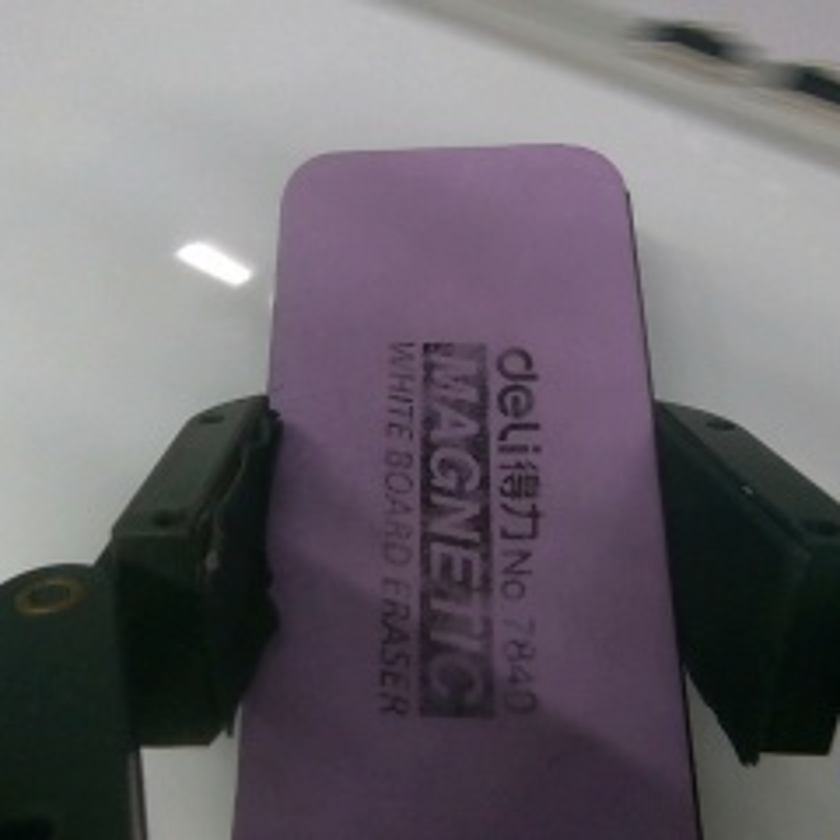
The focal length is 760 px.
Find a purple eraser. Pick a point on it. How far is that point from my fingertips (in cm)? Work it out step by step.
Where the fingertips would meet: at (440, 464), depth ~ 11.2 cm
Purple eraser: at (467, 708), depth ~ 8.1 cm
Ahead = object depth - fingertip depth = 8.1 - 11.2 = -3.1 cm
Right of the fingertips ~ 0.0 cm
Down from the fingertips ~ 2.4 cm
Straight-line distance = sqrt(ahead**2 + right**2 + down**2) = sqrt((-3.1)**2 + 0.0**2 + 2.4**2) = 3.9 cm
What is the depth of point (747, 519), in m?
0.071
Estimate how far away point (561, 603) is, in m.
0.084
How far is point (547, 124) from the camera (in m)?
0.147
